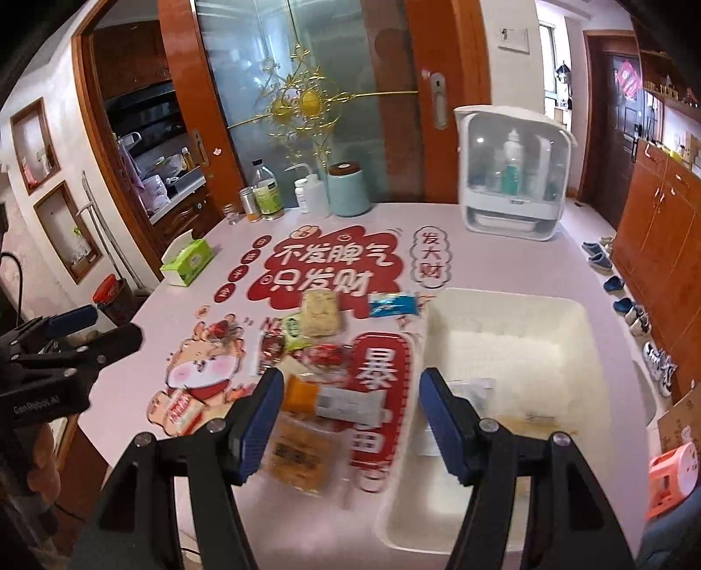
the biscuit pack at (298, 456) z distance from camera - 26 cm
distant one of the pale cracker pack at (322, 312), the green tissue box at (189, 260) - the green tissue box
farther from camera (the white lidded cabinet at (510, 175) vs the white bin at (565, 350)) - the white lidded cabinet
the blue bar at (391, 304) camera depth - 43 cm
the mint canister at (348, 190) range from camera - 65 cm
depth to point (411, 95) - 52 cm
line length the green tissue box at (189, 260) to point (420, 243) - 57 cm
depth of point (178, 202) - 133 cm
